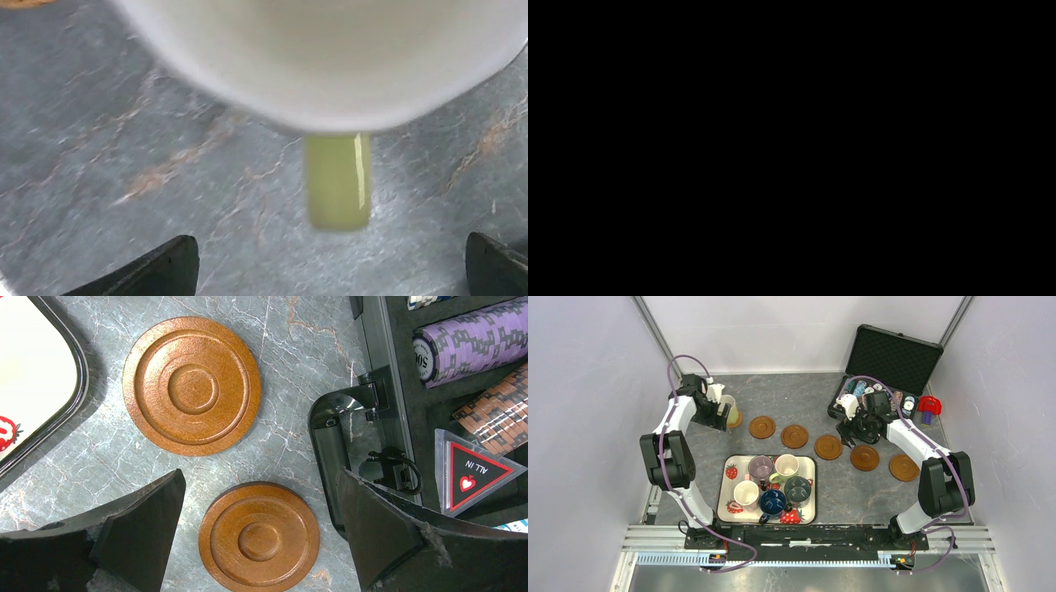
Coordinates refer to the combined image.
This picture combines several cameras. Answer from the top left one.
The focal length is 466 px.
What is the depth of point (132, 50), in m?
0.198
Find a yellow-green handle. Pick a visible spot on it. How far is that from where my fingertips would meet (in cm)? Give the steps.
Where the fingertips would meet: pixel (329, 243), depth ≈ 14.9 cm
Yellow-green handle: pixel (336, 181), depth ≈ 10.6 cm
Forward = object depth − fingertip depth = 10.6 − 14.9 = -4.3 cm
Right of the fingertips ≈ 0.2 cm
Down from the fingertips ≈ -1.9 cm
Total distance = √(forward² + right² + down²) = √((-4.3)² + 0.2² + (-1.9)²) = 4.7 cm
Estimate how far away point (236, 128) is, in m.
0.213
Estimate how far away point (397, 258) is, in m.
0.244
